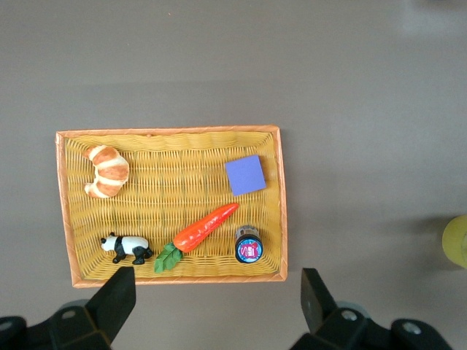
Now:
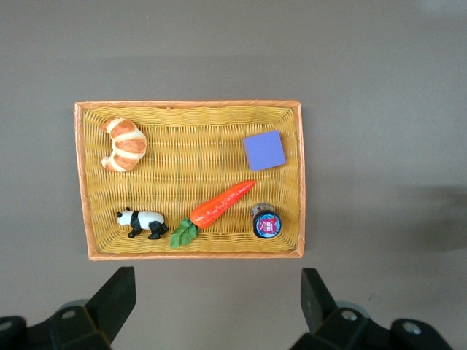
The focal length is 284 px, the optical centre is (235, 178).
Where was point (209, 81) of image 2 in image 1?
[191, 106]
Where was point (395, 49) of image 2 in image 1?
[373, 70]
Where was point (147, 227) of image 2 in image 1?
[131, 253]
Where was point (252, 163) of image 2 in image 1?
[233, 188]
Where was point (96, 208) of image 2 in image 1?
[80, 234]
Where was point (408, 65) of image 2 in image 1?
[387, 85]
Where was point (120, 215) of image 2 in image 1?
[104, 241]
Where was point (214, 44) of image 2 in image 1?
[194, 69]
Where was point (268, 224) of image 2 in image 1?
[249, 249]
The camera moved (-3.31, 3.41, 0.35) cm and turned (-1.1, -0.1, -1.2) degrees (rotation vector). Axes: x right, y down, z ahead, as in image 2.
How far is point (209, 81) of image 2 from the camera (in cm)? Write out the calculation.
Same point in image 1: (191, 106)
Lens distortion: small
With the camera's turn undone = (191, 106) rotated by (1.1, 0.1, 1.2) degrees = (193, 99)
Disparity in y = 99 - 81 = 18 px
Pixels from centre = 99 - 178 = -79 px
Depth = (focal length * move down - pixels from centre * move ahead) / disparity = (284 * 3.41 - (-79) * 0.35) / 18 = (968.44 - (-27.65)) / 18 = 996.09 / 18 = 55.3 cm
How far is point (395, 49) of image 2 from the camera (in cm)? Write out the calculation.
Same point in image 1: (373, 70)
Lens distortion: small
With the camera's turn undone = (373, 70) rotated by (1.1, 0.1, 1.2) degrees = (377, 67)
Disparity in x = 377 - 395 = -18 px
Pixels from centre = 377 - 235 = 142 px
Depth = (focal length * move right - pixels from centre * move ahead) / disparity = (284 * (-3.31) - 142 * 0.35) / (-18) = (-940.04 - 49.7) / (-18) = -989.74 / (-18) = 55.0 cm
